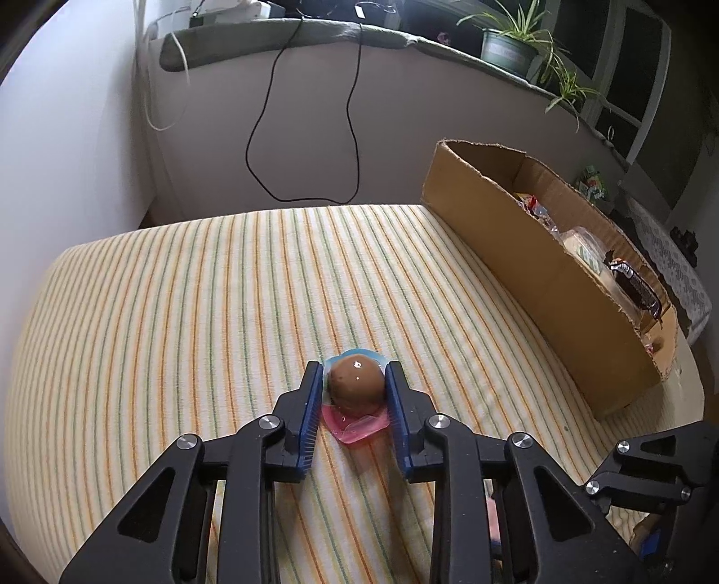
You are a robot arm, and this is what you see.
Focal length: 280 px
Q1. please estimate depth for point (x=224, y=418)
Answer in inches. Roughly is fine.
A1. around 4 inches

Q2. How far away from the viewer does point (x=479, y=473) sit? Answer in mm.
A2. around 55 millimeters

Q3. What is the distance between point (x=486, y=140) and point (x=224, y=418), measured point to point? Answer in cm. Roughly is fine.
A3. around 69 centimeters

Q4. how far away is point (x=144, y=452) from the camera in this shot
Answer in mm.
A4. around 84 millimeters

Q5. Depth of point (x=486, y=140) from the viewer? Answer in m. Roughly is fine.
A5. around 0.51 meters

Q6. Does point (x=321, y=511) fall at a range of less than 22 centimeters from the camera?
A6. yep

